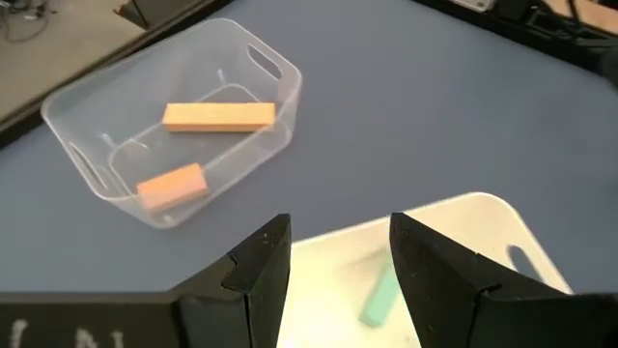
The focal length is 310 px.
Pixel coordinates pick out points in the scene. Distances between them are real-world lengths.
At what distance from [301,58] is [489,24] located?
0.927ft

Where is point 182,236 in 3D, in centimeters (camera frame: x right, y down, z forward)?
(-12.1, 5.5, 29.2)

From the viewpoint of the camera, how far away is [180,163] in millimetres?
331

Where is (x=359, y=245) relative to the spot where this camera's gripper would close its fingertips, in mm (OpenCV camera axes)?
(27, 34, 134)

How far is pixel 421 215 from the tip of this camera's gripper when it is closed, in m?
0.141

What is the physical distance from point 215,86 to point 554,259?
0.403 metres

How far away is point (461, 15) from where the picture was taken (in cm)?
46.7

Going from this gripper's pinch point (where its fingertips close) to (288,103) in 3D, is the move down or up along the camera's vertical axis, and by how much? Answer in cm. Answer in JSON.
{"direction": "up", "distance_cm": 8.5}

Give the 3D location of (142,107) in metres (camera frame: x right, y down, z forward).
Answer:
(-0.186, -0.076, 0.343)

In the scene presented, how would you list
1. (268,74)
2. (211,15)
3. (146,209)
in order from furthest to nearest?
(211,15)
(268,74)
(146,209)

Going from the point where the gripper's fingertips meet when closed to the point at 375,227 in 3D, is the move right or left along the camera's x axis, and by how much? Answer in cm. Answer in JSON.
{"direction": "right", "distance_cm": 3.5}

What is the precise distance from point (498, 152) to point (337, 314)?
25.2 centimetres

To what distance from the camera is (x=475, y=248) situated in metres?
0.264

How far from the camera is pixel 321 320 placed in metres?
0.254

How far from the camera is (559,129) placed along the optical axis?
1.202 feet

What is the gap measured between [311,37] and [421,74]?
0.530 feet

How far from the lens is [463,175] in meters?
0.332

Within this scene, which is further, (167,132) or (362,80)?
(362,80)

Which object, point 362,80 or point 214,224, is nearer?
point 214,224

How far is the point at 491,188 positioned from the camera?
325 millimetres

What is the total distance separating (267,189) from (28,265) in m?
0.221

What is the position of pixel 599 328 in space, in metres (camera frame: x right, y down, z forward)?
(0.034, 0.018, 0.036)

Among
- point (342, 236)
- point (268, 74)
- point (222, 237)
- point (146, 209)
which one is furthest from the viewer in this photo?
point (268, 74)

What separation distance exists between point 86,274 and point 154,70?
208mm

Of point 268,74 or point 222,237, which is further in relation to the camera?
point 268,74

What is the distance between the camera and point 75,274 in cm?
27.2

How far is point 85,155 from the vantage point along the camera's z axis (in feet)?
0.947
